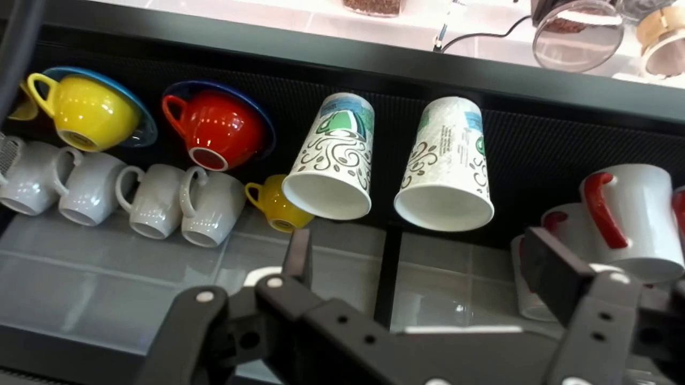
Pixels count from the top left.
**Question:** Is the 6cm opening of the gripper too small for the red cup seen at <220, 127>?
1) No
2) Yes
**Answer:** 2

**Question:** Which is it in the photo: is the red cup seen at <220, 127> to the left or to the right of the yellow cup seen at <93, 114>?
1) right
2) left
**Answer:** 1

